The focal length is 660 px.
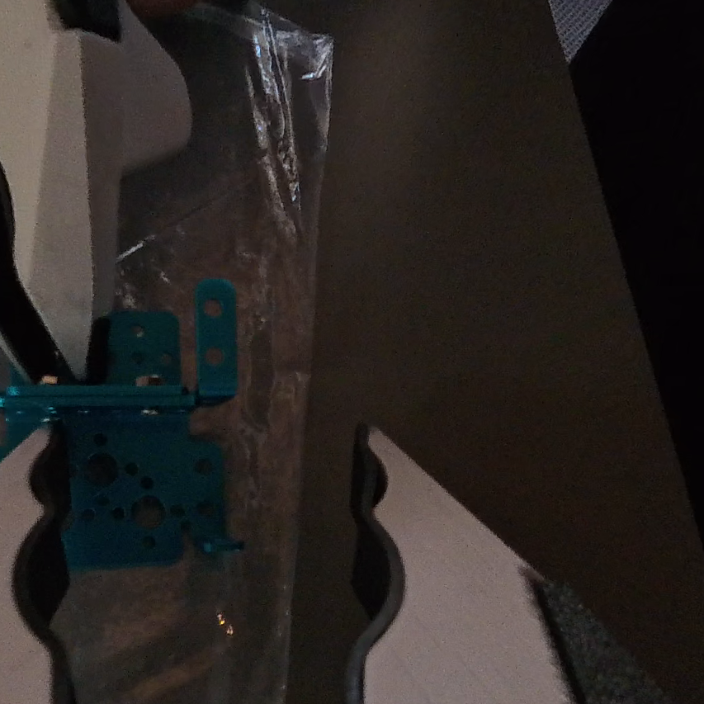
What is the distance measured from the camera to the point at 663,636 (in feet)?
0.603

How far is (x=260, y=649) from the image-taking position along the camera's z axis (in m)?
0.145

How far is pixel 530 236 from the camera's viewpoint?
0.240 metres

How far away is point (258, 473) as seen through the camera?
16.8cm

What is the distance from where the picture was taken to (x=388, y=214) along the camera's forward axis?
225 millimetres

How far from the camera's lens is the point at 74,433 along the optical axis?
0.140m

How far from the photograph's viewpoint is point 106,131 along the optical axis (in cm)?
13.0

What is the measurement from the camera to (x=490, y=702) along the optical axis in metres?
0.072
